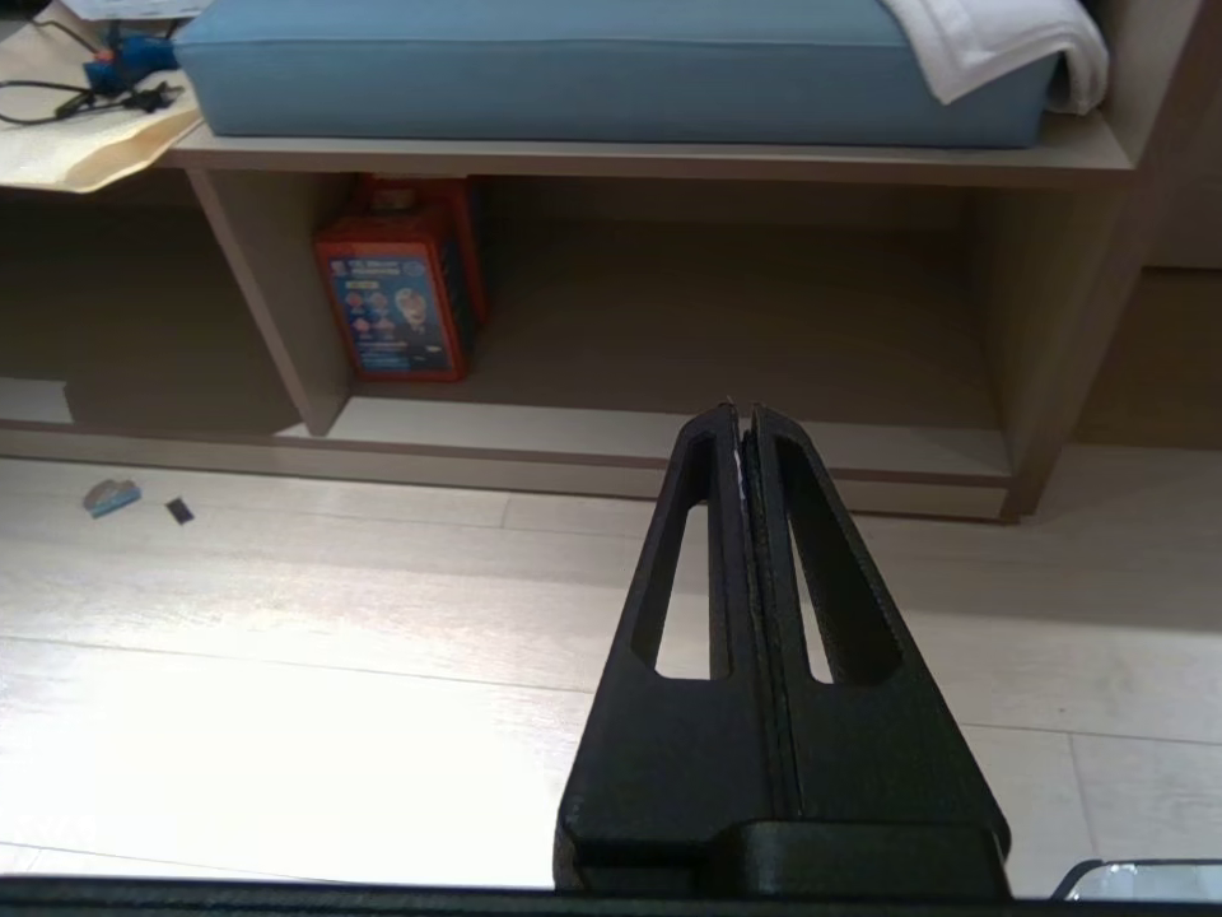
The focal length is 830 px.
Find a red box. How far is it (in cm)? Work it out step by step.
Location: (391, 256)
Endpoints: (381, 216), (416, 379)
Size in the image = √((416 − 381)² + (379 − 216)²) = 167 px
Actual size ≈ 19.3 cm
Distance = focal length × actual size ÷ size in the image = 830 × 19.3 ÷ 167 = 95.9 cm
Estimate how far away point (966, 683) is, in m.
0.81
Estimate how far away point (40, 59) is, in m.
0.83
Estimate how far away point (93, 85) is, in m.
0.77
